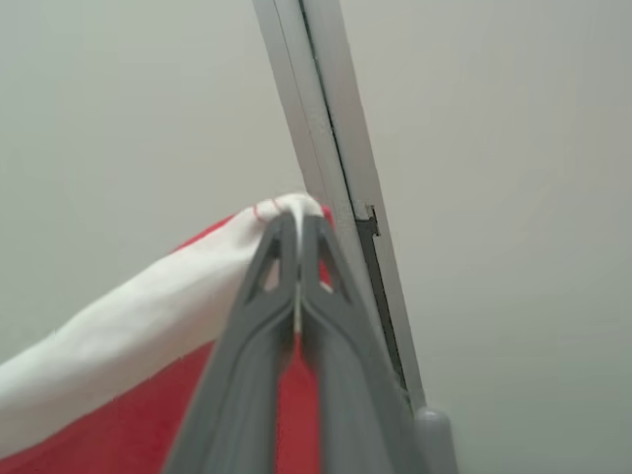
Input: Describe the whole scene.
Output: A gray gripper is at the edge of a red and white piece of fabric. Behind it are plain, pale surfaces separated by a slanted metallic strip with a dark gap running along it.
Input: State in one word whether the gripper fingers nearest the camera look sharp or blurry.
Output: Blurry
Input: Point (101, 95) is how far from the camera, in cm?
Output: About 49.0 cm.
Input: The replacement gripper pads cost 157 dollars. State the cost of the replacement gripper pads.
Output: The replacement gripper pads cost 157 dollars.
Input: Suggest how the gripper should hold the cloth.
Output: Pinch it gently and firmly
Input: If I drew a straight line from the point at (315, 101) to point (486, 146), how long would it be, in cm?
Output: About 16.5 cm.
